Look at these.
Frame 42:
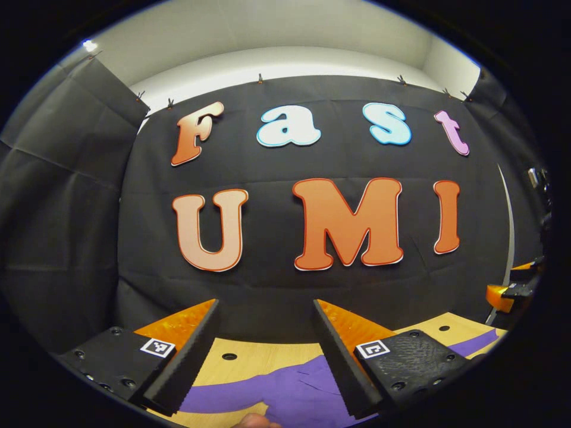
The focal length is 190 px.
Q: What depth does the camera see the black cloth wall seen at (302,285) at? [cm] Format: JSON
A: {"value_cm": 61}
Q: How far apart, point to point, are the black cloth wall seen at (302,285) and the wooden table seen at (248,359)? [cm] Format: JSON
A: {"value_cm": 40}
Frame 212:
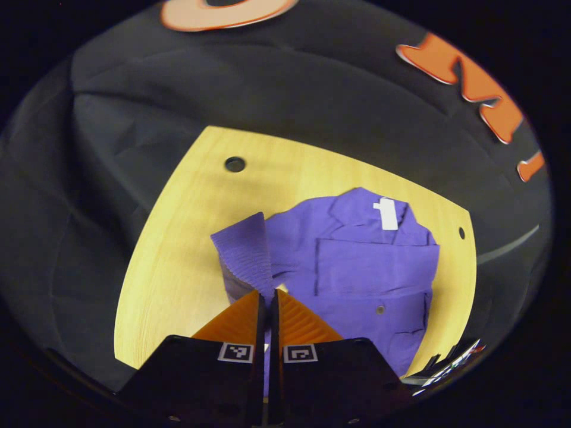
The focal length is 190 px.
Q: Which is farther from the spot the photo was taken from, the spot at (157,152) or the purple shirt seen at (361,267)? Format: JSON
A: {"value": "spot at (157,152)"}
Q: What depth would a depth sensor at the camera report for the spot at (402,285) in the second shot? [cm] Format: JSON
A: {"value_cm": 38}
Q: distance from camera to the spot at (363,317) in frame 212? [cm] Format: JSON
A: {"value_cm": 34}
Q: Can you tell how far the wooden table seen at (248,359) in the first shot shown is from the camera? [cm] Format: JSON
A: {"value_cm": 50}
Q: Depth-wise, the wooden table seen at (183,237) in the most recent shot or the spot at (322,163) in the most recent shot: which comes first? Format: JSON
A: {"value": "wooden table seen at (183,237) in the most recent shot"}
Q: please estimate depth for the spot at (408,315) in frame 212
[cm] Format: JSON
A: {"value_cm": 35}
